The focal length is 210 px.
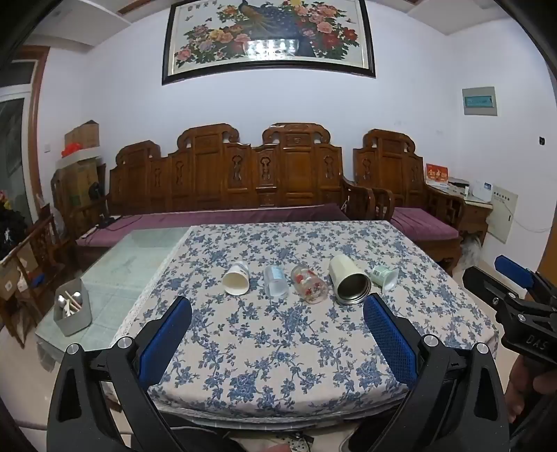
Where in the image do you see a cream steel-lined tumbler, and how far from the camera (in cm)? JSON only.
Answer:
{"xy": [349, 283], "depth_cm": 49.8}

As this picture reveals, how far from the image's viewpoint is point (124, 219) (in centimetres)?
146.3

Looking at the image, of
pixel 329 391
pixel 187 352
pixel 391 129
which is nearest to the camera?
pixel 329 391

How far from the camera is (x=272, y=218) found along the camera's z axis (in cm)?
138.8

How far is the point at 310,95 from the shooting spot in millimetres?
1407

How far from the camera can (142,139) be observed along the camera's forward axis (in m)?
1.498

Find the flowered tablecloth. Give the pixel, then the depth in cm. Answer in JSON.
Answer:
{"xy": [279, 348], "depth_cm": 38.5}

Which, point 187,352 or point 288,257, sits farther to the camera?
point 288,257

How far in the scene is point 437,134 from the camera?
4.743 feet

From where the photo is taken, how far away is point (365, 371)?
0.318m

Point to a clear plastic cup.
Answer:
(276, 281)

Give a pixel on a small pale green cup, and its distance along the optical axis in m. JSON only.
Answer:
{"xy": [385, 276], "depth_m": 0.508}

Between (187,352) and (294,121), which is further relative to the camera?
(294,121)

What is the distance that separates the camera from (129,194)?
158.7 cm

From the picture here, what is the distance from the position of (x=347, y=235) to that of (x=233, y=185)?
41.20 inches

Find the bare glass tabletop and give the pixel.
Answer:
(132, 257)

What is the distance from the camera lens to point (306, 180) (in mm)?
1591

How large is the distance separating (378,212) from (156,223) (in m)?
1.488

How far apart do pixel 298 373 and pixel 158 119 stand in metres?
1.999

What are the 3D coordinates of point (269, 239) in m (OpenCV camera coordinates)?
(-0.035, 0.010, 0.848)

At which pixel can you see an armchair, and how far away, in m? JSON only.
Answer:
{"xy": [411, 188], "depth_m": 1.575}

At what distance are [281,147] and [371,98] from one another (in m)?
0.910

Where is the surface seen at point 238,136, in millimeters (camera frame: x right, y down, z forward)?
(-310, -782, 1530)
